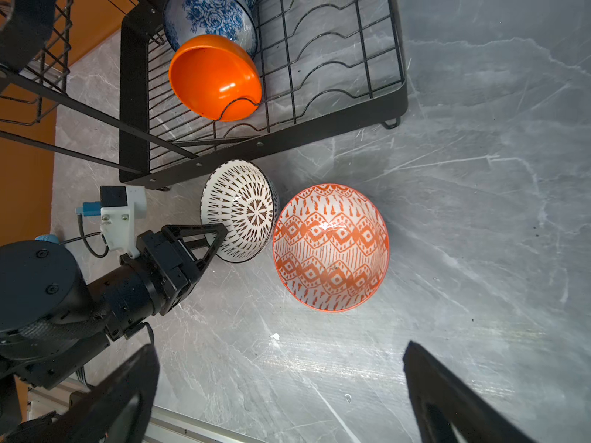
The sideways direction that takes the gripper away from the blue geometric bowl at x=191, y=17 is right.
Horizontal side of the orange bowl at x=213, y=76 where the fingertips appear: right
